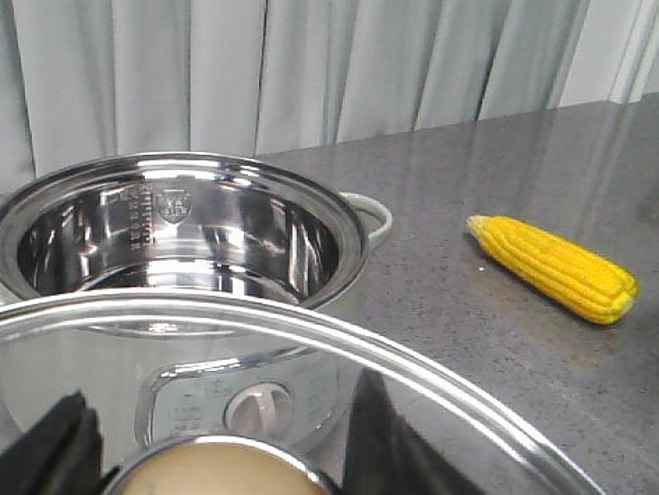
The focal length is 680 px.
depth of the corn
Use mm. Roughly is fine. Looks like 578 millimeters.
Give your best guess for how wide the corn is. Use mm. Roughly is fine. I'd estimate 51 millimeters.
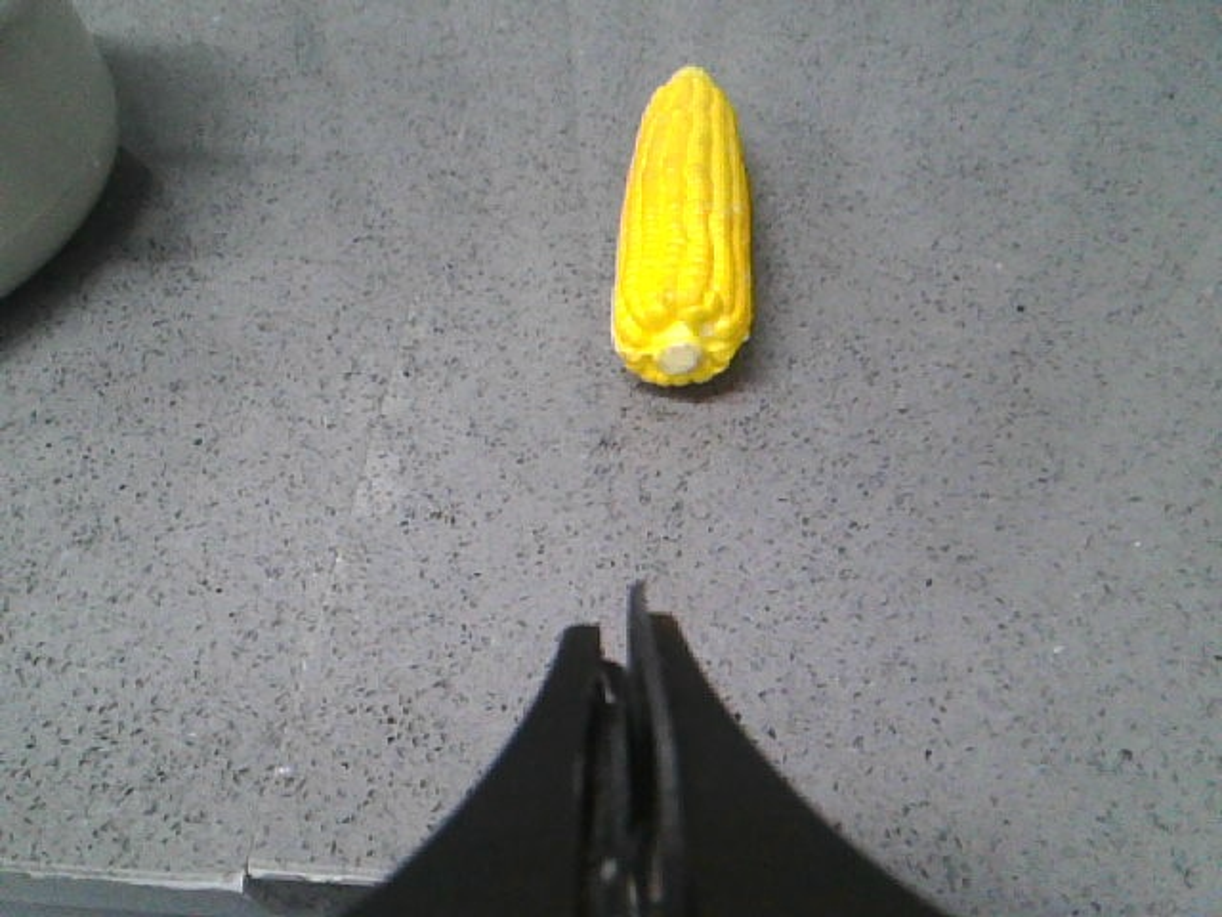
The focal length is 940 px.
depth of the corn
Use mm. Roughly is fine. Looks like 312 millimeters.
